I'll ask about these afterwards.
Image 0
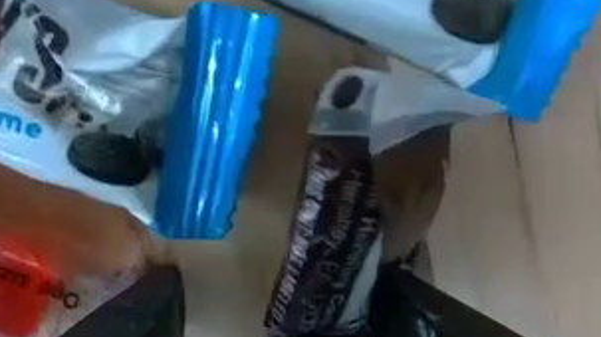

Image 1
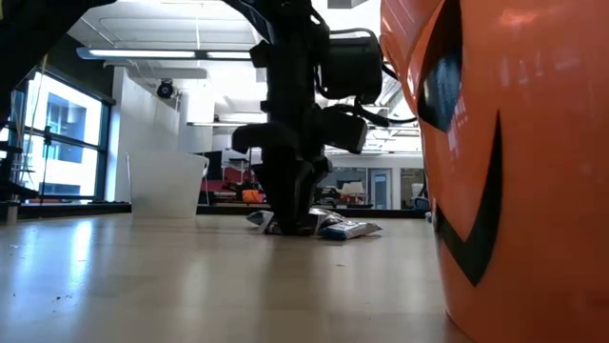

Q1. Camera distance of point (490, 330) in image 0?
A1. ~8.3 cm

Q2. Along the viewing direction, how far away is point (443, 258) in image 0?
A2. ~10.7 cm

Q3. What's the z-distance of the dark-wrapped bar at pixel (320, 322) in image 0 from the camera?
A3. ~9.3 cm

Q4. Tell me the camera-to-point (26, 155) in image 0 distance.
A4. ~8.0 cm

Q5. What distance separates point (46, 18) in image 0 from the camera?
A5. ~8.0 cm

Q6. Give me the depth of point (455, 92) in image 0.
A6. ~9.1 cm

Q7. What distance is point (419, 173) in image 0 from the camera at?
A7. ~9.7 cm

